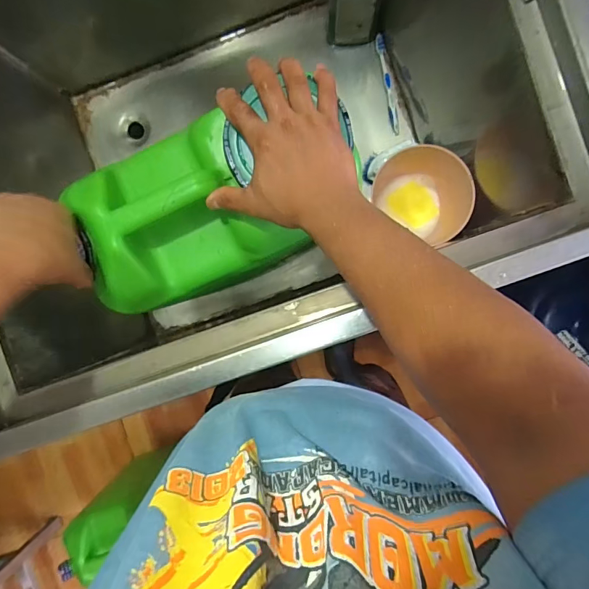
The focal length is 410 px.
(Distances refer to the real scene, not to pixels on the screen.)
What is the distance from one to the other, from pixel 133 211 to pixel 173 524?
271 mm

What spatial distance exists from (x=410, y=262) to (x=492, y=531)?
16.6 centimetres

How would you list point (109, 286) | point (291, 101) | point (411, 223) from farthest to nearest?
1. point (411, 223)
2. point (109, 286)
3. point (291, 101)

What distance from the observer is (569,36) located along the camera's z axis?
37.1 cm

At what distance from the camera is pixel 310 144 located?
34.2cm

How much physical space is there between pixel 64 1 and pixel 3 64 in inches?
8.68

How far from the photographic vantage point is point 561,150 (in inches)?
15.68

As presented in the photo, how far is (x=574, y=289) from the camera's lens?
81.8 cm

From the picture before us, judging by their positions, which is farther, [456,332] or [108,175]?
[108,175]

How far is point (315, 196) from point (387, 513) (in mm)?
237

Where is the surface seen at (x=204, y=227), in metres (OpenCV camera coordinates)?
(-0.099, -0.074, 0.450)

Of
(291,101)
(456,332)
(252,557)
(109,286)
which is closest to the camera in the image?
(252,557)

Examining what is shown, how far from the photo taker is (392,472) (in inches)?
11.22

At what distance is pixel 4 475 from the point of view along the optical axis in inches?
51.10

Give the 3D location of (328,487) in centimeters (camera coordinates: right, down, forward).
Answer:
(2.1, 11.7, 24.7)

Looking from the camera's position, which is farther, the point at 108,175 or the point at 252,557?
the point at 108,175

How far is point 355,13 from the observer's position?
67.4cm

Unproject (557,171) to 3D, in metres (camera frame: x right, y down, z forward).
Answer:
(0.265, -0.124, 0.409)

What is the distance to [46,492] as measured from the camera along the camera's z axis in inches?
52.02

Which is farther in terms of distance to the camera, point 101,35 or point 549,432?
point 101,35

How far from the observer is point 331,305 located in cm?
41.6

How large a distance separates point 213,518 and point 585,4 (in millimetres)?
516

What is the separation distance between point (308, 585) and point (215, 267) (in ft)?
1.05
